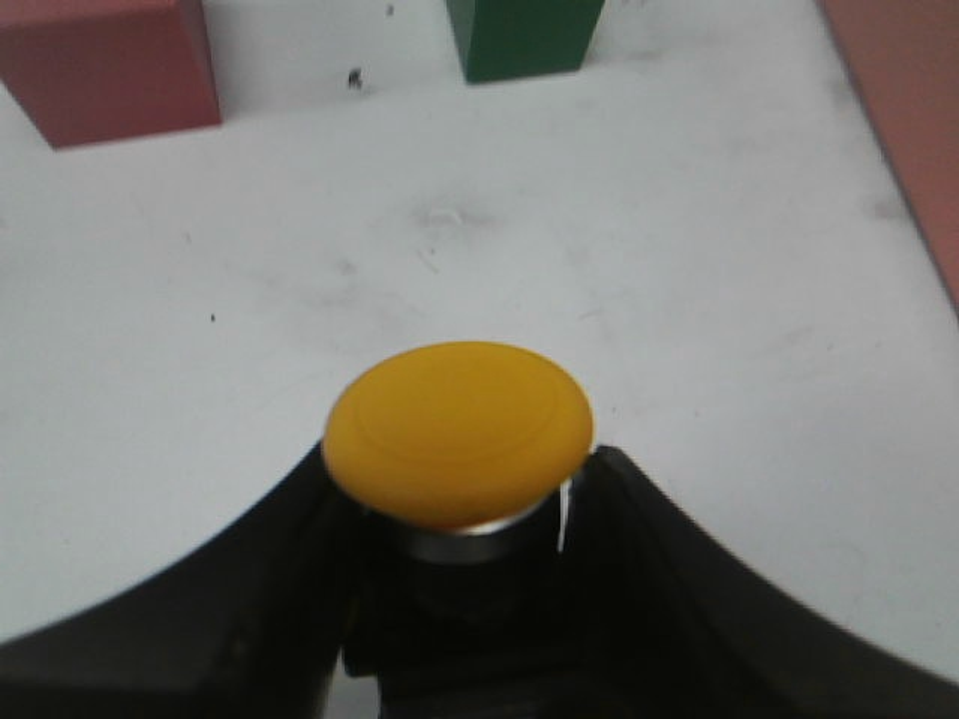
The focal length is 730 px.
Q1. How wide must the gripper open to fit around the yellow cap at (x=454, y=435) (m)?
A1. 0.04 m.

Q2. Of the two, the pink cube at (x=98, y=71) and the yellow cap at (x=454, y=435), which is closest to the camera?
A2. The yellow cap.

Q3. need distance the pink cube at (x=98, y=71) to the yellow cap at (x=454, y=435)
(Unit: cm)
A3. 20 cm.

